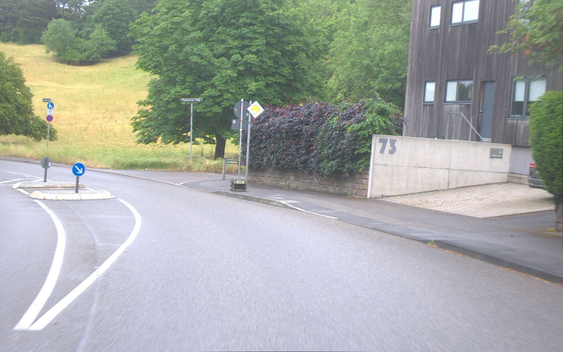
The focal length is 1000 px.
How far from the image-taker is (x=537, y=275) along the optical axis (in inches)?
510

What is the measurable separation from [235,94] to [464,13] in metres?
19.9

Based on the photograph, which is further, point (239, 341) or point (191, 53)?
point (191, 53)

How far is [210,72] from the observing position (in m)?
55.2

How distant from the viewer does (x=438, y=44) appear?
125 ft

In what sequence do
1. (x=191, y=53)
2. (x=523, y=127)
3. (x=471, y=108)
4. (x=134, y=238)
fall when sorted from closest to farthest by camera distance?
(x=134, y=238), (x=523, y=127), (x=471, y=108), (x=191, y=53)

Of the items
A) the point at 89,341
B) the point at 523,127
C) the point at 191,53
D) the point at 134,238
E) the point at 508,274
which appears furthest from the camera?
the point at 191,53

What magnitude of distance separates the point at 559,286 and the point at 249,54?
44309 mm

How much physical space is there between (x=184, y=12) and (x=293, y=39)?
712 cm

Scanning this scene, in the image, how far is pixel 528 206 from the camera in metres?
25.2

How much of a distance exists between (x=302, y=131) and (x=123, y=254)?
60.9 feet

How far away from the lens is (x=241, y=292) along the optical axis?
11405mm

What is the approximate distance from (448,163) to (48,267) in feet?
58.8

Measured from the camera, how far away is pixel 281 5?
56.0 metres

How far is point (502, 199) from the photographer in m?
26.9

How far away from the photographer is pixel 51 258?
47.9ft

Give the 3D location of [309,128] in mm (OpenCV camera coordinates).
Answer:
(999, -1456, 33137)

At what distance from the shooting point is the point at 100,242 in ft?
57.6

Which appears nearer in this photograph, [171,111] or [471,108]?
[471,108]

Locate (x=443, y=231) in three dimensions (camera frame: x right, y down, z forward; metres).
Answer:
(3.22, 1.15, 19.78)

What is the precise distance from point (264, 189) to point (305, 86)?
917 inches

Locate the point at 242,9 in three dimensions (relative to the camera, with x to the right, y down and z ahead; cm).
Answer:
(-207, -897, 5566)

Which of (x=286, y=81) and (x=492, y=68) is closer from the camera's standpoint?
(x=492, y=68)
